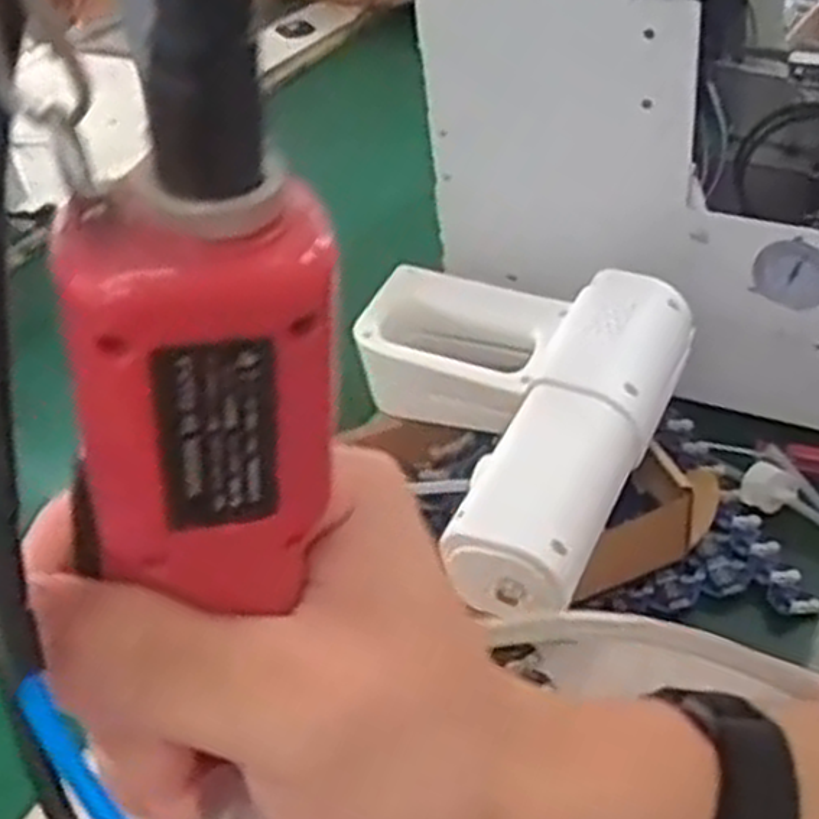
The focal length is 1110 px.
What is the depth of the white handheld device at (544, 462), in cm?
59.1
